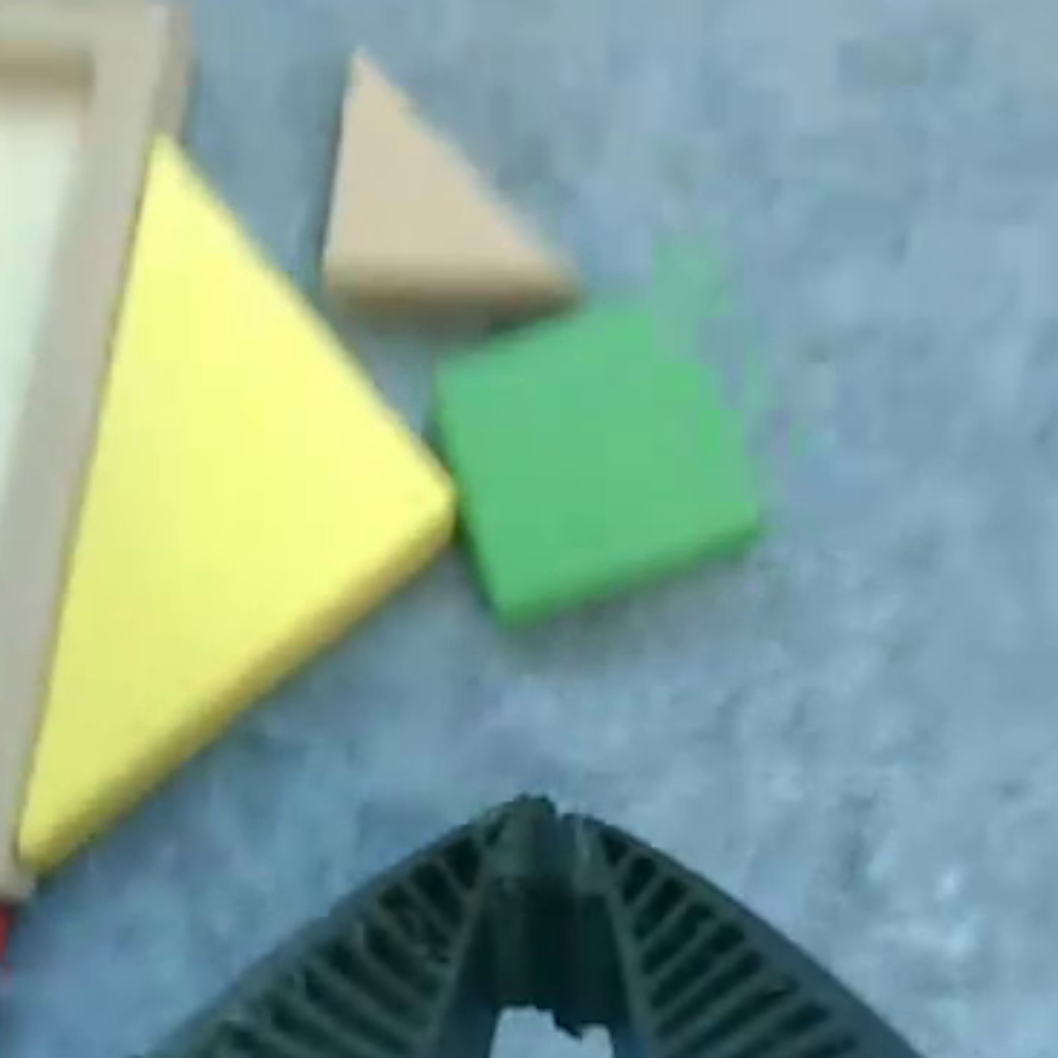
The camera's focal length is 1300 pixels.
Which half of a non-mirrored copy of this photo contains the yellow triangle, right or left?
Left
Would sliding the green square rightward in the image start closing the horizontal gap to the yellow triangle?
No
